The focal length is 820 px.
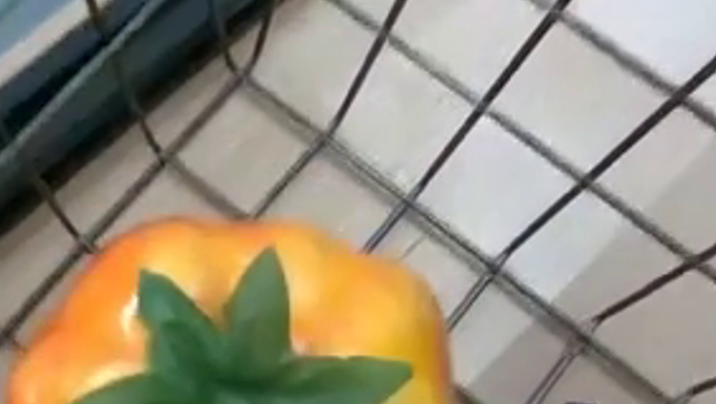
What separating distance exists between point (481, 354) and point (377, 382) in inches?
3.14

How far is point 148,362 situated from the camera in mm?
125

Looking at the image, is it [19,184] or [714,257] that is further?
[714,257]

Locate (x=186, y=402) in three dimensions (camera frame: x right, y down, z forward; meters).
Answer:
(-0.026, 0.030, 0.121)

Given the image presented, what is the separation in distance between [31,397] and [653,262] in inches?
6.08

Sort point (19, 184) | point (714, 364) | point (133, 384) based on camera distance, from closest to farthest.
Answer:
point (133, 384)
point (19, 184)
point (714, 364)

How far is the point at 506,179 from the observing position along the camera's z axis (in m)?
0.218

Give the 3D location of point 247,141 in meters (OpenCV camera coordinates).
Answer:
(-0.028, -0.015, 0.210)

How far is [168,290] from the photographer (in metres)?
0.128

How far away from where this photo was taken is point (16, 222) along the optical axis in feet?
0.628

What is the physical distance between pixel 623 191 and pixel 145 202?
0.119m

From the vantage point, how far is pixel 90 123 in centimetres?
19.6

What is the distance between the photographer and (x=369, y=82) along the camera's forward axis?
222 mm

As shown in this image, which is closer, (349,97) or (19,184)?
(19,184)

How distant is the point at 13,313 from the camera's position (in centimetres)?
18.3

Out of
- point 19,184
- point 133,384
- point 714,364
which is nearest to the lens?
point 133,384

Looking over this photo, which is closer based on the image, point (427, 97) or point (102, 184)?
point (102, 184)

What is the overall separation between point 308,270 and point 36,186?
8.2 cm

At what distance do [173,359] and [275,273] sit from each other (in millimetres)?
21

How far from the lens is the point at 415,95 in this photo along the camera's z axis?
0.730ft

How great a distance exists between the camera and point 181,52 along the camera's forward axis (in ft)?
0.682

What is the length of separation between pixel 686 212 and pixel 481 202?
5.1cm

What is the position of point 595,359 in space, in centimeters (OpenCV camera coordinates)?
(5.4, 3.8, 20.5)
